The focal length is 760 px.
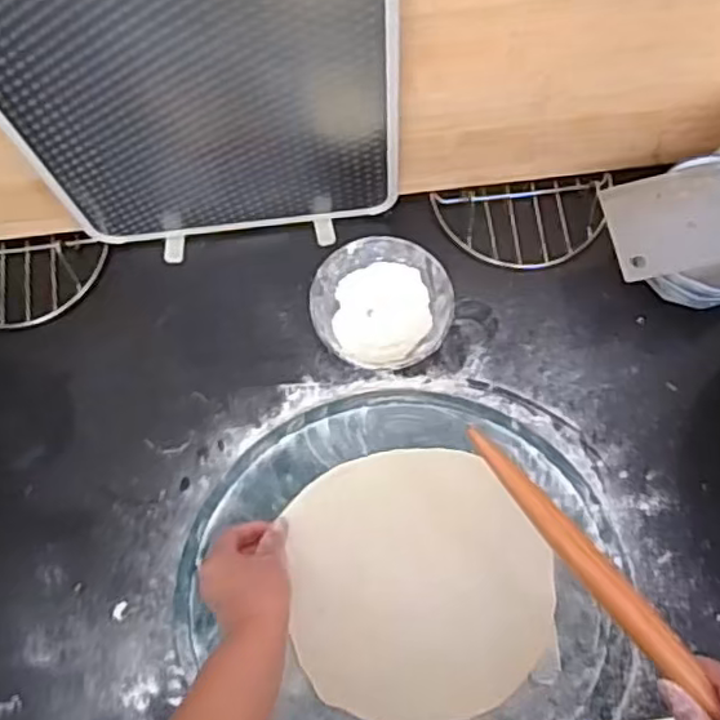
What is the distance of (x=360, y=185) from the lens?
28.53 inches

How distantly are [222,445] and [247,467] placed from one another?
0.102ft

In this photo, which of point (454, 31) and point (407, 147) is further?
point (407, 147)

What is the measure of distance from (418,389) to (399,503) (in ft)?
0.382

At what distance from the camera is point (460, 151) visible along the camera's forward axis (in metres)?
0.688

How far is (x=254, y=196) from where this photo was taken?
2.386 ft

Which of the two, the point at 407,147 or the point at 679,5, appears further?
the point at 407,147

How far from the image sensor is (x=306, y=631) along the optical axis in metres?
0.600

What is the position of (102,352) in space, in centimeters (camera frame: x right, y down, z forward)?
(-23.4, -0.6, 70.9)

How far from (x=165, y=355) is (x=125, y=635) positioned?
0.243 meters

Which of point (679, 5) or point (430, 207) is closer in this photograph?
point (679, 5)

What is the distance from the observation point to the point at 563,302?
70.6 centimetres

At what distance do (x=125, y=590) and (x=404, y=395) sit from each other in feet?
0.943

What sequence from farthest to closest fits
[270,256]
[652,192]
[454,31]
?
[270,256] > [652,192] > [454,31]

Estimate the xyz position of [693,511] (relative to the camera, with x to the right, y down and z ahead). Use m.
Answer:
(0.288, 0.131, 0.642)

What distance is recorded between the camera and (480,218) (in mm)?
731

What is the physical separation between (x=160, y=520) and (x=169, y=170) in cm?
30.6

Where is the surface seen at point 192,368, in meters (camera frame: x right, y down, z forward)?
(-0.152, 0.008, 0.703)

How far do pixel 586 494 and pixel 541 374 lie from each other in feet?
0.376

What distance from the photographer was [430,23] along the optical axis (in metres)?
0.574

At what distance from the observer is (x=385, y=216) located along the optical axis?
747mm

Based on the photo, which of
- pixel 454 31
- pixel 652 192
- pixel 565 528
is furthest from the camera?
pixel 652 192

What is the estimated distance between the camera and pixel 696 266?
631 mm
